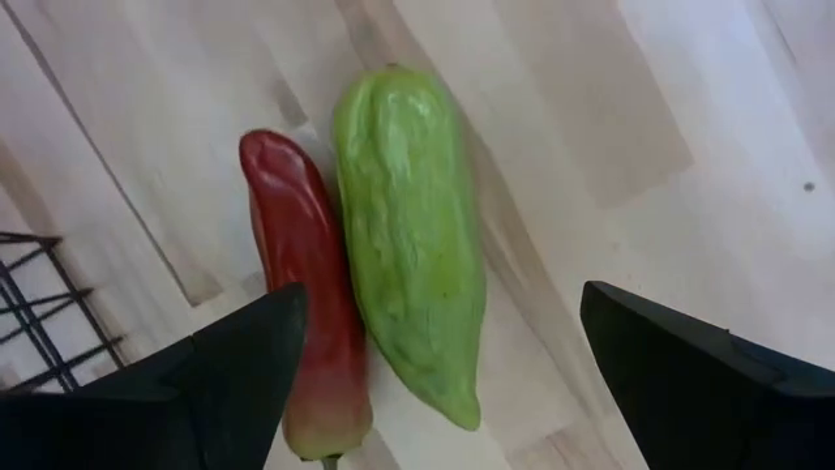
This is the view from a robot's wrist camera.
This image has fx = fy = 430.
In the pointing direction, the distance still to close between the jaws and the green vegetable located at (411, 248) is 3 cm.
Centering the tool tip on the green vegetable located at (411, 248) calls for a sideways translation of 1 cm to the left.
